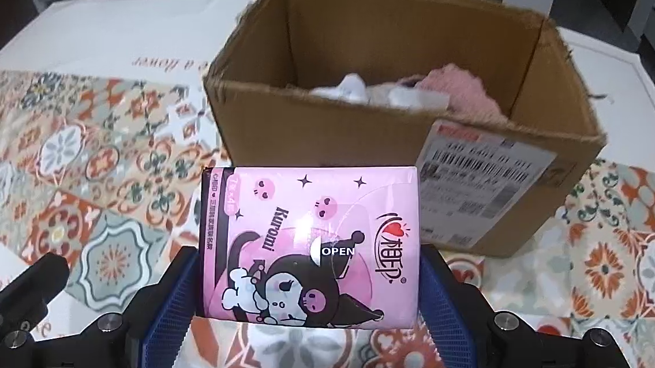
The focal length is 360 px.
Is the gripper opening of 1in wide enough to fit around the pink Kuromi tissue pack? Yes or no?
no

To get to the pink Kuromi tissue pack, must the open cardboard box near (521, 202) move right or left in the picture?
left

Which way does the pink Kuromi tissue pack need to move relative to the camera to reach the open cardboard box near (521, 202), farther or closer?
farther

